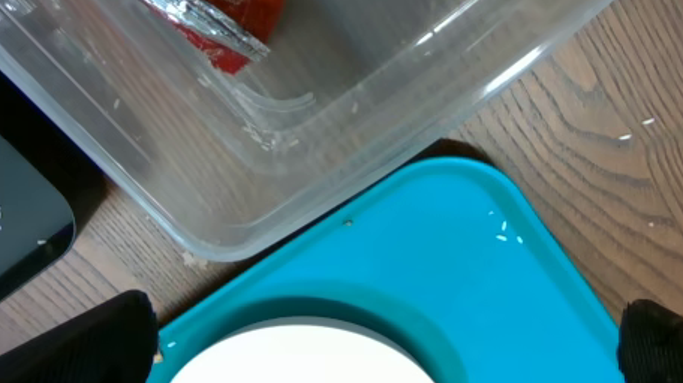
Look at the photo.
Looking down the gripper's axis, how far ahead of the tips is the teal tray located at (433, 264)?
Approximately 15.7 cm.
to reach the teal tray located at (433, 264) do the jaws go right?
Yep
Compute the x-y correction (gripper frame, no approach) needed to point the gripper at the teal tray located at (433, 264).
Right: 2.6 cm and down: 11.7 cm.
